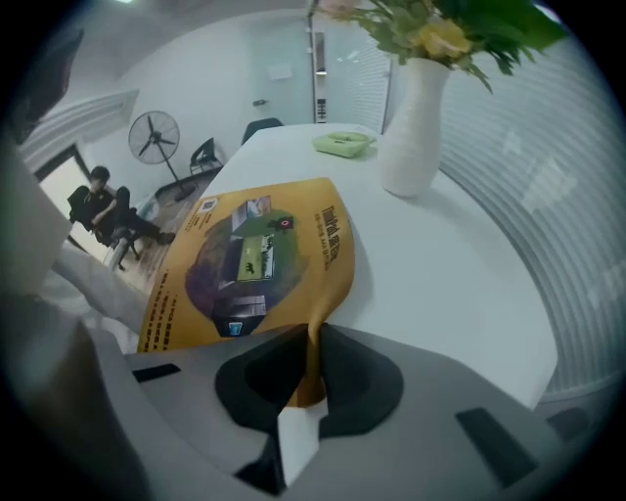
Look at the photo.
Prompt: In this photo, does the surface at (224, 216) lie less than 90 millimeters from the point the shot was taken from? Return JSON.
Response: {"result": false}

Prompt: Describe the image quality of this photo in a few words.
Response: Slightly hazy, with fisheye distortion

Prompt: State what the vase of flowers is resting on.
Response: The vase of flowers is on the white table.

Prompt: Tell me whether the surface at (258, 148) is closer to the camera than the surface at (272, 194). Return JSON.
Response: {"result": false}

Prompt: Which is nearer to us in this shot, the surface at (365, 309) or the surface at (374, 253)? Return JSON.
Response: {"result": "surface at (365, 309)"}

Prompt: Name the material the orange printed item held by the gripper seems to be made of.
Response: Paper or thin plastic

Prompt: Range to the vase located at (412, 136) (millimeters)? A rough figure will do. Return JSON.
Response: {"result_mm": 149}

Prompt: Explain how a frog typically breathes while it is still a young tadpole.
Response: A young tadpole breathes mainly through gills.

